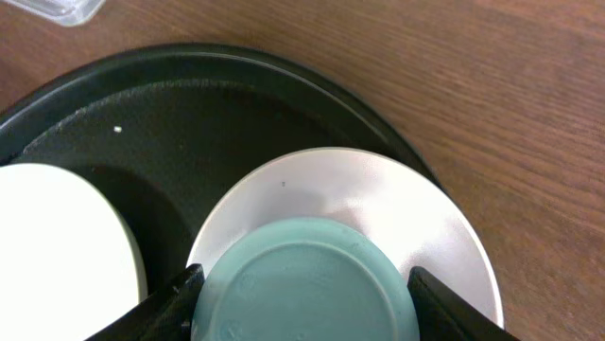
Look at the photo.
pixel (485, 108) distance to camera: 7.0 inches
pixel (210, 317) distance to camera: 3.1 inches
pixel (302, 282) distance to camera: 3.1 inches
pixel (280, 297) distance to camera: 3.1 inches
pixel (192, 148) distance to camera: 7.9 inches
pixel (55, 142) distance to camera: 8.6 inches
